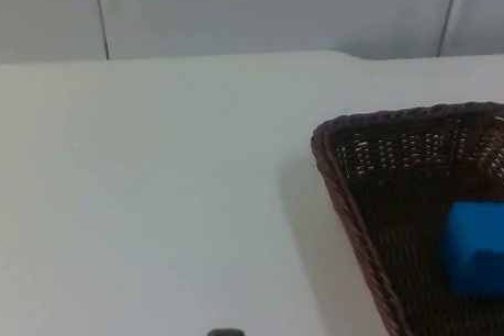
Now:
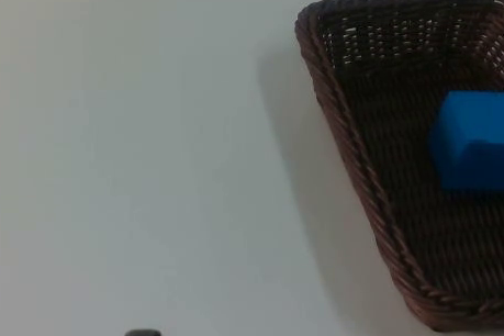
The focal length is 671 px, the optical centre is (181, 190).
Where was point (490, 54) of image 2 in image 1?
[494, 165]
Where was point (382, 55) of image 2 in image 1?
[393, 166]
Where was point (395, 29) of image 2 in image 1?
[404, 142]
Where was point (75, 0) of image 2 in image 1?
[110, 114]
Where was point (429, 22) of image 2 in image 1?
[436, 136]
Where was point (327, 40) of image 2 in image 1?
[341, 153]
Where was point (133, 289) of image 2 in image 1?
out of view
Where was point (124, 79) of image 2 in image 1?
[155, 186]
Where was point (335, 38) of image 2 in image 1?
[348, 152]
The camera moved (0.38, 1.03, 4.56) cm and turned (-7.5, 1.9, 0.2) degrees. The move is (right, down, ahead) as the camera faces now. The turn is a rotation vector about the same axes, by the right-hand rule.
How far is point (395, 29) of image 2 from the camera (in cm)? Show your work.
Same point in image 1: (404, 142)
Lens distortion: small
Corrected for the turn = (404, 142) rotated by (7.5, -1.9, -0.2) degrees = (383, 53)
Disparity in y = 53 − 29 = 24 px
Pixels from centre = 53 − 190 = -137 px
Depth = (focal length × move down − pixels from centre × move ahead) ÷ disparity = (671 × 1.03 − (-137) × 4.56) ÷ 24 = (691.13 − (-624.72)) ÷ 24 = 1315.85 ÷ 24 = 54.8 cm
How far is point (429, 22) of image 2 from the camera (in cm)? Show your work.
Same point in image 1: (436, 136)
Lens distortion: small
Corrected for the turn = (436, 136) rotated by (7.5, -1.9, -0.2) degrees = (415, 46)
Disparity in y = 46 − 22 = 24 px
Pixels from centre = 46 − 190 = -144 px
Depth = (focal length × move down − pixels from centre × move ahead) ÷ disparity = (671 × 1.03 − (-144) × 4.56) ÷ 24 = (691.13 − (-656.64)) ÷ 24 = 1347.77 ÷ 24 = 56.2 cm
